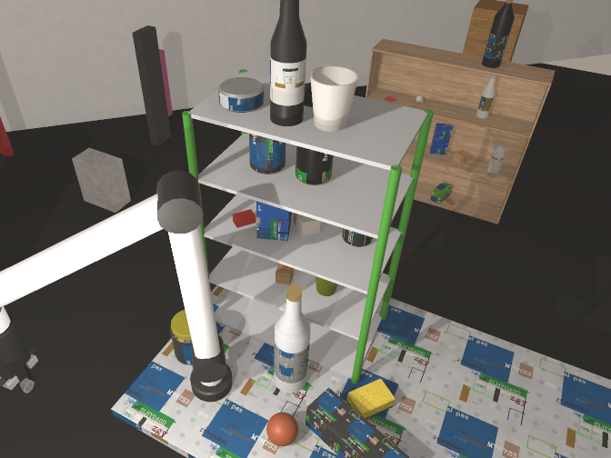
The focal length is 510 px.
the bottle near (x=291, y=344) / the ball near (x=282, y=429) distance - 6.6 inches
the can near (x=241, y=94) or the sponge near (x=371, y=399) nearer camera - the can
est. distance the sponge near (x=371, y=399) to the spot at pixel (x=29, y=270) - 29.0 inches
nearer item, the ball near (x=282, y=429) vs the spot at pixel (x=347, y=100) - the spot at pixel (x=347, y=100)
distance camera to the spot at pixel (x=29, y=270) - 31.9 inches
Euclidean the spot at pixel (x=329, y=431)–the can near (x=241, y=94) - 26.8 inches
